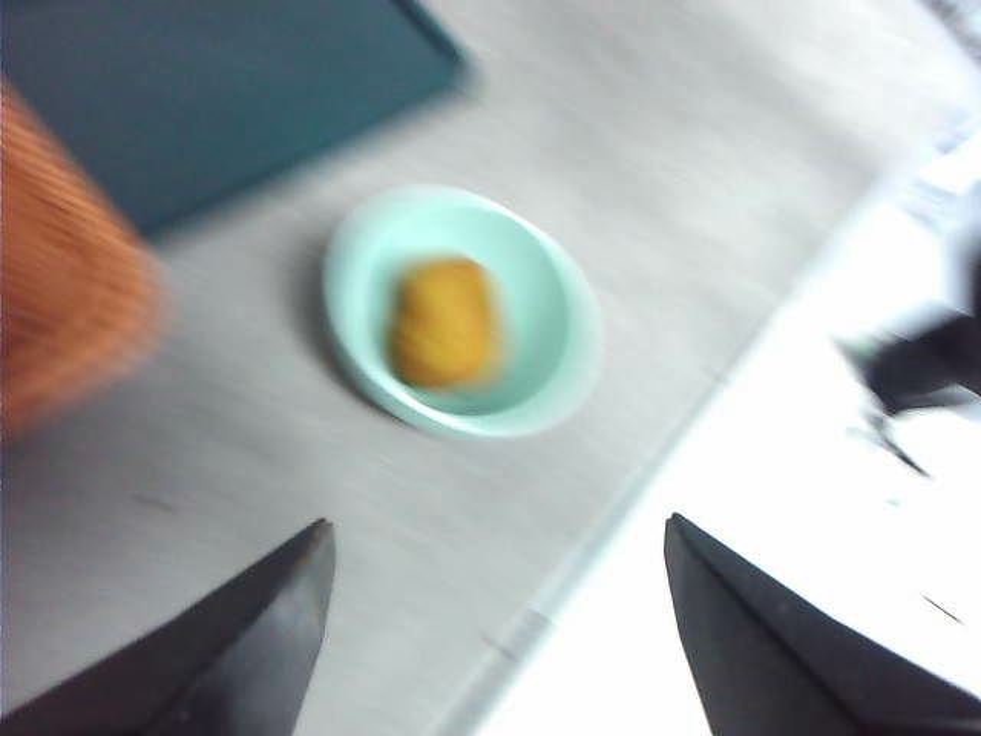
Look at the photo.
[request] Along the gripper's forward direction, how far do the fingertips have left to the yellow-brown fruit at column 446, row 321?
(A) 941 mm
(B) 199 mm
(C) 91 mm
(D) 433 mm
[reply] (B) 199 mm
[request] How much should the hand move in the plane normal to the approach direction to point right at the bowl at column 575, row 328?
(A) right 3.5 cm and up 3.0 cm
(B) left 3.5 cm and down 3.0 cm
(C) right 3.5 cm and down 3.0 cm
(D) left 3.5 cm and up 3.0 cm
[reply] (C) right 3.5 cm and down 3.0 cm
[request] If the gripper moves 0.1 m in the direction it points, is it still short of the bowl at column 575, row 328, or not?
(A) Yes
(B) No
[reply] (A) Yes
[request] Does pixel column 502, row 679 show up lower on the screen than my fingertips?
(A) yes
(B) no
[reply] (A) yes
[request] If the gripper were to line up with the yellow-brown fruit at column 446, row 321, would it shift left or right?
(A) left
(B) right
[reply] (A) left
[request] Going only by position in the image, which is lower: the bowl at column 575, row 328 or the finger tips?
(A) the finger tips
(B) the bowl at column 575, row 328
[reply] (A) the finger tips
